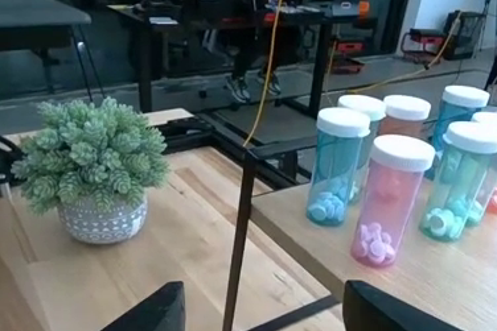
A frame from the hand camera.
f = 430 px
Prompt: Measuring horizontal pixel position from the image's left edge, is the pink bottle seen at (402, 153) farther from that edge than the plant?
Response: yes

Prompt: If a cover slid in from the right edge of the image, would the plant be hidden before or after the pink bottle seen at (402, 153)?
Response: after

Prompt: Compared with the pink bottle seen at (402, 153), does the plant need the focus ring turned more toward infinity?
Response: yes

